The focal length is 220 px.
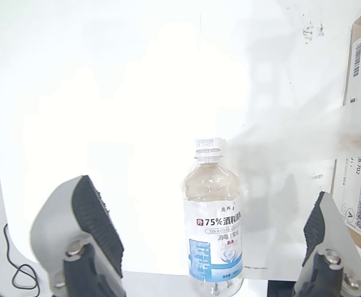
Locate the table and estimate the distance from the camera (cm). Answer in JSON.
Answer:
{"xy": [106, 77], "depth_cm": 29.1}

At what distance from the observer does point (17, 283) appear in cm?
103.9

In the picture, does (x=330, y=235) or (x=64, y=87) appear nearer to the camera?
(x=330, y=235)

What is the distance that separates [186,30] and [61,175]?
243mm

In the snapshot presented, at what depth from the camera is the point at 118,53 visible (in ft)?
0.942

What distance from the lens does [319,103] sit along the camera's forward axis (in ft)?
0.824

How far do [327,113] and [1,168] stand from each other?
0.437 m

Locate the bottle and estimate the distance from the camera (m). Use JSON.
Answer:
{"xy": [213, 237], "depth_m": 0.203}

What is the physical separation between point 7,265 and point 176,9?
1353mm

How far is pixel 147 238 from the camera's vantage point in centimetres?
29.7

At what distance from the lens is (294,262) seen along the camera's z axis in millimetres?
263

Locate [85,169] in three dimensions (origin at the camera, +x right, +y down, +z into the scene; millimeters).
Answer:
(-125, 28, 304)

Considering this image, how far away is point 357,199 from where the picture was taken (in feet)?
0.652

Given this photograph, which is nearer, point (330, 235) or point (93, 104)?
point (330, 235)

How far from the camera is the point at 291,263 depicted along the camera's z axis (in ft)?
0.866

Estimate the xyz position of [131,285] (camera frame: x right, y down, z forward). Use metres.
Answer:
(-0.233, 0.624, 0.947)

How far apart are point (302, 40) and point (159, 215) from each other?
10.81 inches

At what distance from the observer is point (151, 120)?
0.286 metres

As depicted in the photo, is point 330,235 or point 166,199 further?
point 166,199
